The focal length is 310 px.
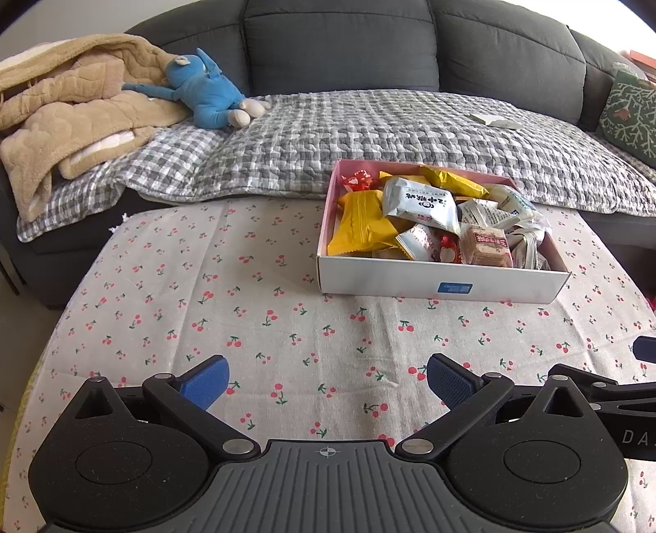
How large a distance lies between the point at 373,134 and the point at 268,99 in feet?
1.44

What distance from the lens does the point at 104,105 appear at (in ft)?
1.63

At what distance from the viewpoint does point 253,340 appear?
0.873 ft

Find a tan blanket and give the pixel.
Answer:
(62, 107)

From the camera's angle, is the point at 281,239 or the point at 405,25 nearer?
the point at 281,239

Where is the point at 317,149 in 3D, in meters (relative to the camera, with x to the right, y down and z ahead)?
(-0.017, -0.201, 0.430)

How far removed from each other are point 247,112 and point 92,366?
58.2 centimetres

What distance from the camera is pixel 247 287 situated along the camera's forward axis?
1.024 ft

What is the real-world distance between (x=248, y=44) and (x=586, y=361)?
1.04 meters

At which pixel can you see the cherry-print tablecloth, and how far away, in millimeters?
[246,320], 282 millimeters

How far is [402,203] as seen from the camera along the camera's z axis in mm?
283

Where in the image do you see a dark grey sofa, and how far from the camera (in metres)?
[340,45], 0.670 metres

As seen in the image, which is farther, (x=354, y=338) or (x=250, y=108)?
(x=250, y=108)

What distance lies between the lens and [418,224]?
28.6 centimetres

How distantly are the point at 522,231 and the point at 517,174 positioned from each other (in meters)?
0.20

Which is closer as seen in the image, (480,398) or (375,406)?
(480,398)

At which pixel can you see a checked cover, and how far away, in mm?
[369,135], 438 mm

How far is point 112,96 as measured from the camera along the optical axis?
53.5 centimetres

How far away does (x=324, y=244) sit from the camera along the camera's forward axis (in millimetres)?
283

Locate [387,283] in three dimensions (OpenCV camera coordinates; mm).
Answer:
(53, 0, 272)

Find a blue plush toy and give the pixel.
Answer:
[205, 94]

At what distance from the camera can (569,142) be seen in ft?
1.50
